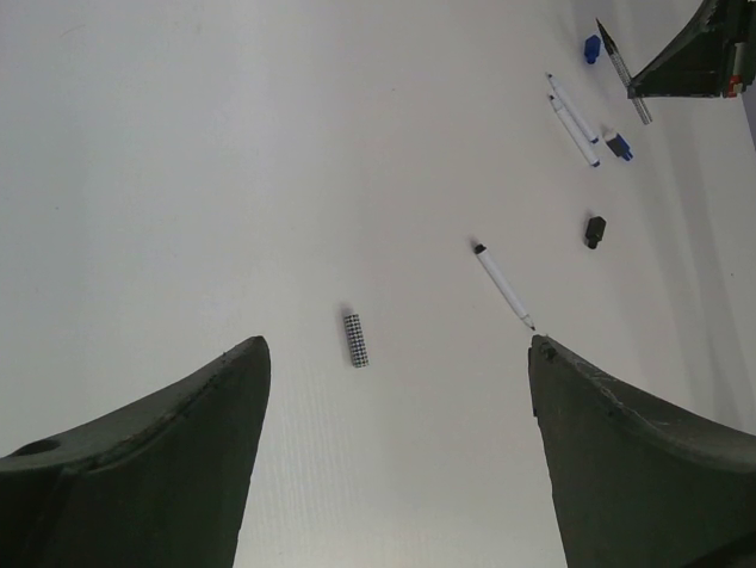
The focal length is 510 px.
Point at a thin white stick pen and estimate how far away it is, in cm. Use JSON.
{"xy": [484, 257], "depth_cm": 41.8}
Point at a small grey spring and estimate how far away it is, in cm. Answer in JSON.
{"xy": [354, 329], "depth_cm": 34.4}
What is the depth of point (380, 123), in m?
0.394
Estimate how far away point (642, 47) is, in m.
0.643
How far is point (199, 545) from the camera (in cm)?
9.8
